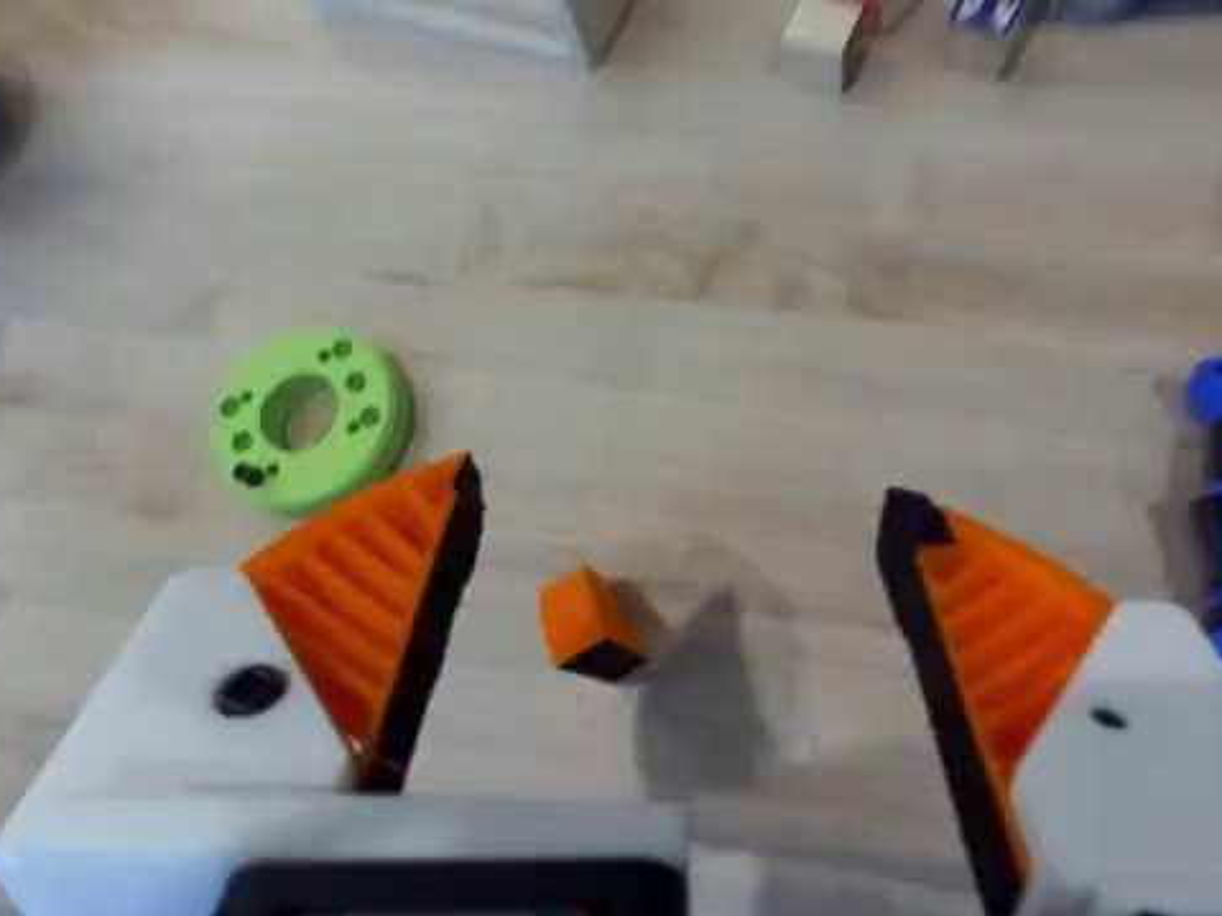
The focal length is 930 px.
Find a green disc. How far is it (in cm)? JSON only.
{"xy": [297, 463], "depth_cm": 40.7}
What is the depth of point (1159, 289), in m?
0.393
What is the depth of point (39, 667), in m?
0.417
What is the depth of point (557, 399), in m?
0.420
